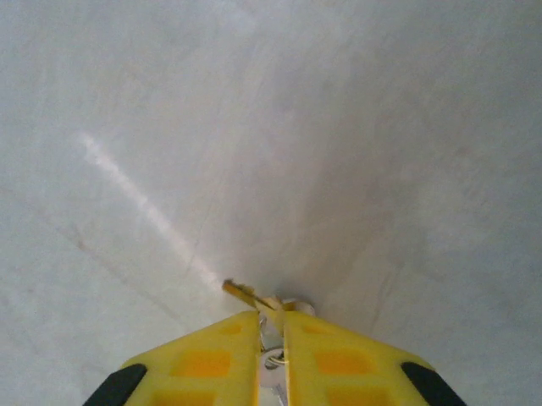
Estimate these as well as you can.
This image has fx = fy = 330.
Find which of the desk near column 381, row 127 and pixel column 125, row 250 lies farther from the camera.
Pixel column 125, row 250 is the more distant one.
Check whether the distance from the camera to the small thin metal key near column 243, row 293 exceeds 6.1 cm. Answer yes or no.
Yes.
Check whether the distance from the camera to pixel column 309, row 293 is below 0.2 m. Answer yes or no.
Yes.
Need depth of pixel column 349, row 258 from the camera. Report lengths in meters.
Pixel column 349, row 258 sits about 0.087 m away.
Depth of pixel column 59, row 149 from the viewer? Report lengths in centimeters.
That's 9.1 cm.
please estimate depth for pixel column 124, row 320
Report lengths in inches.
It's about 4.2 in away.
